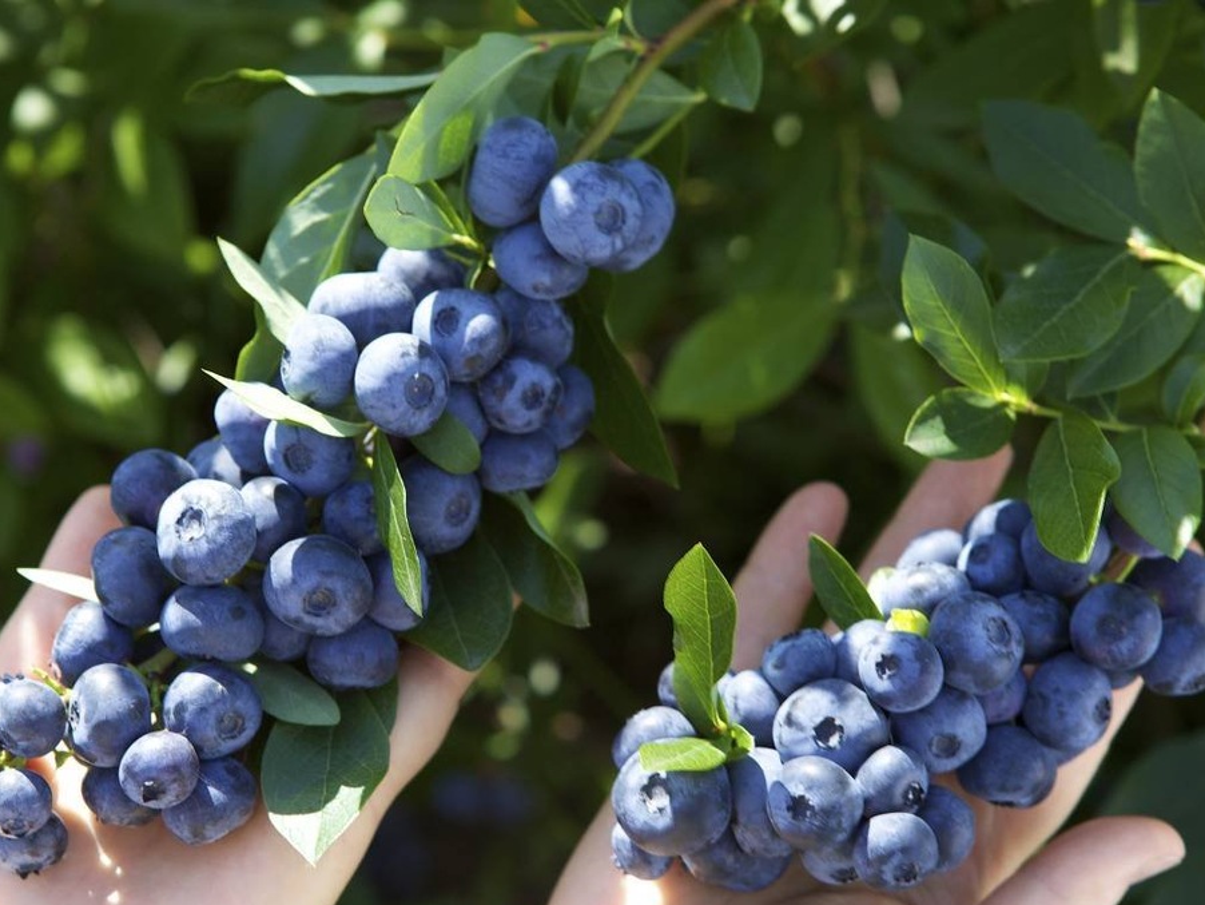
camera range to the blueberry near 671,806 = 32.9 centimetres
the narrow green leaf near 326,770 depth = 33.5 centimetres
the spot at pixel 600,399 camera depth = 35.5 centimetres
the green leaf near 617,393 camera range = 35.2 centimetres
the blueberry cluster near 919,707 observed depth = 33.5 centimetres
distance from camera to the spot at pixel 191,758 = 33.1 centimetres
